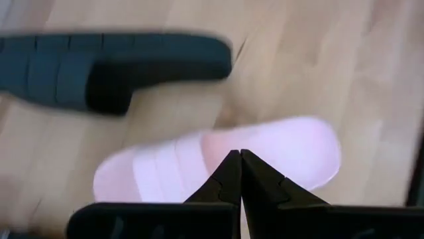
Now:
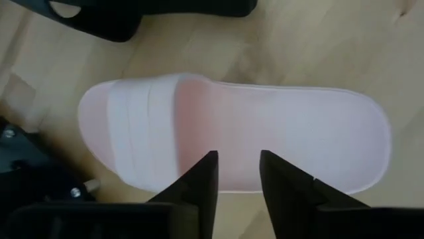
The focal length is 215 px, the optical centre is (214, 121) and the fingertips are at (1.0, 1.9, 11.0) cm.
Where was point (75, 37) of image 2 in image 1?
[66, 122]
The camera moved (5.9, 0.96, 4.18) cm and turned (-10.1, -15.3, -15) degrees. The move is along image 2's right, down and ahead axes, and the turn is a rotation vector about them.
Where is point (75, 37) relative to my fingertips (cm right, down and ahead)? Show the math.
In image 1: (66, 122)
Lens distortion: small
Without the rotation = (66, 122) rotated by (10.1, 15.3, 15) degrees = (145, 59)
Parallax in x = 145 − 75 = 70 px
Pixels from centre = 145 − 214 = -69 px
Depth = (focal length × move right − pixels from centre × move ahead) ÷ parallax = (215 × 5.9 − (-69) × 4.18) ÷ 70 = (1268.5 − (-288.42)) ÷ 70 = 1556.92 ÷ 70 = 22.2 cm
Right of the camera = (x − centre x) × depth ÷ focal length = (75 − 214) × 22.2 ÷ 215 = -14.4 cm
Down from the camera = (y − centre y) × depth ÷ focal length = (37 − 121) × 22.2 ÷ 215 = -8.7 cm
Offset = (right, down, depth) − fingertips = (-14.4, -8.7, 22.2) − (1.0, 1.9, 11.0) = (-15.4, -10.6, 11.2) cm
Would closing now pinch that exact spot? no
